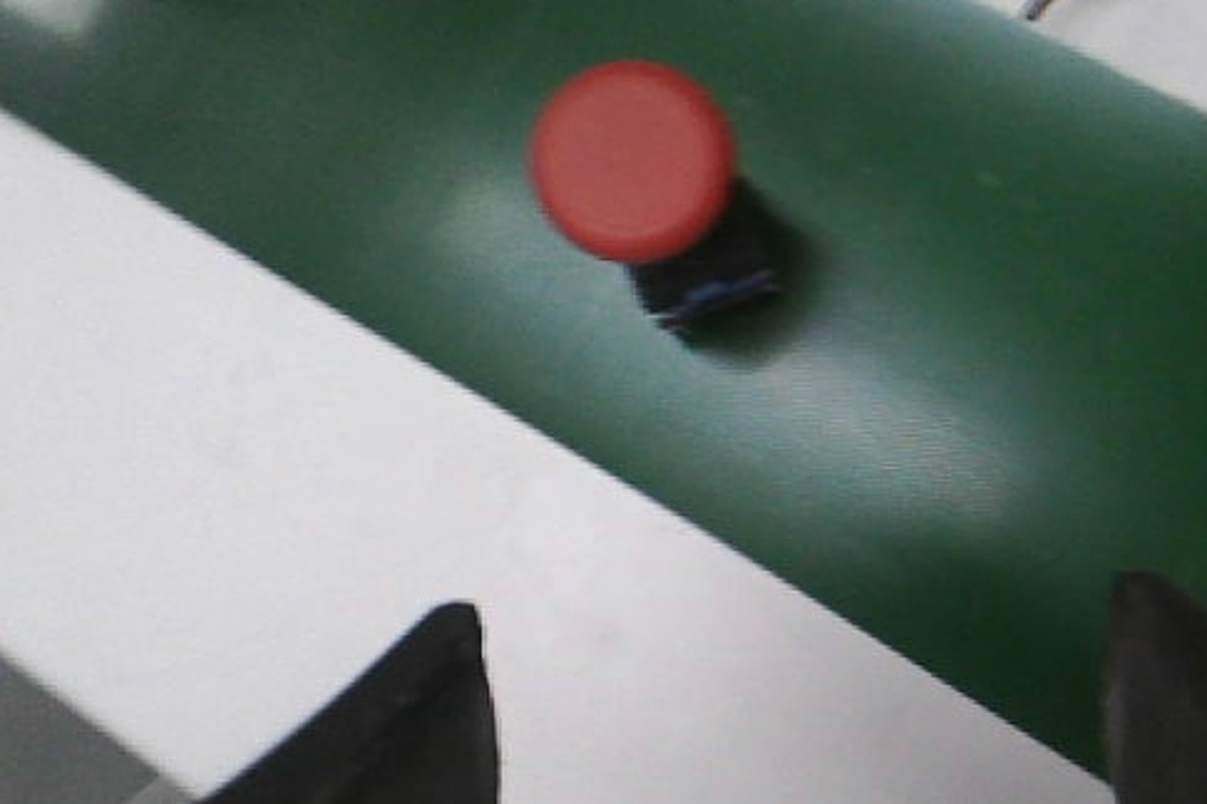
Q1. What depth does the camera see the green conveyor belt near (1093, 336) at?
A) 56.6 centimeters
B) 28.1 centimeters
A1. B

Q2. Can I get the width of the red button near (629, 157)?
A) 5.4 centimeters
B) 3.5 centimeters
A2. B

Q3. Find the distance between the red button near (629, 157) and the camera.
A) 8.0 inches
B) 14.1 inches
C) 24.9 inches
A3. A

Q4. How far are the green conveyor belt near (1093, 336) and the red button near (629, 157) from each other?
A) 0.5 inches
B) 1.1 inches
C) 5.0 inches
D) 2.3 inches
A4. C

